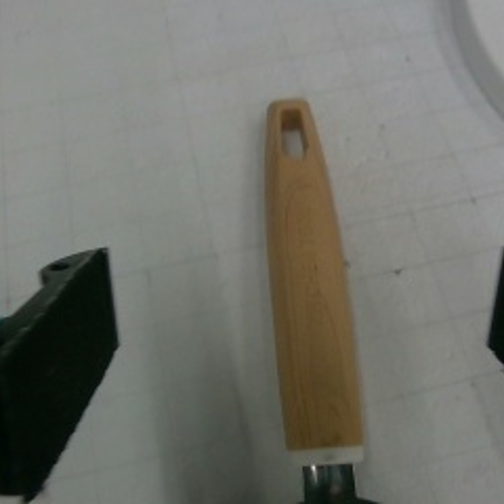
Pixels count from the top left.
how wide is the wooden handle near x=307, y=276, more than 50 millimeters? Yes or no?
no
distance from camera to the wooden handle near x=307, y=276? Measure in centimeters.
13.5 centimeters
